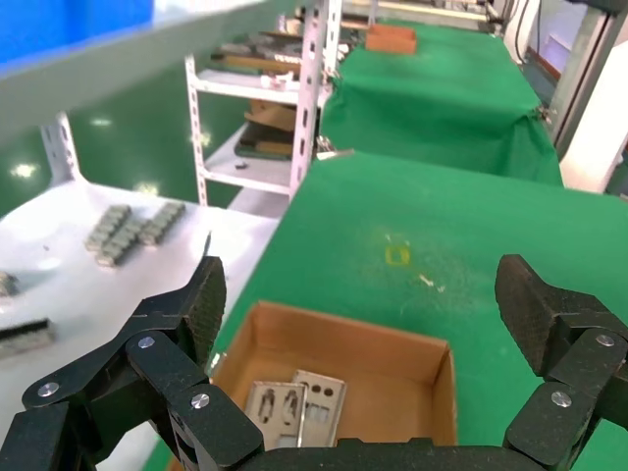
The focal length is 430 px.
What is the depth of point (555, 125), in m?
1.735
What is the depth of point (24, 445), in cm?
7.8
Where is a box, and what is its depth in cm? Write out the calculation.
Location: (388, 38)
Opposite edges: (366, 36), (416, 41)
Apparent span = √((416 - 366)² + (41 - 36)²) = 50 px
Actual span ≈ 17.7 cm
Depth = focal length × actual span / apparent span = 430 × 17.7 / 50 = 152.2 cm
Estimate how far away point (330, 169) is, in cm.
71.0
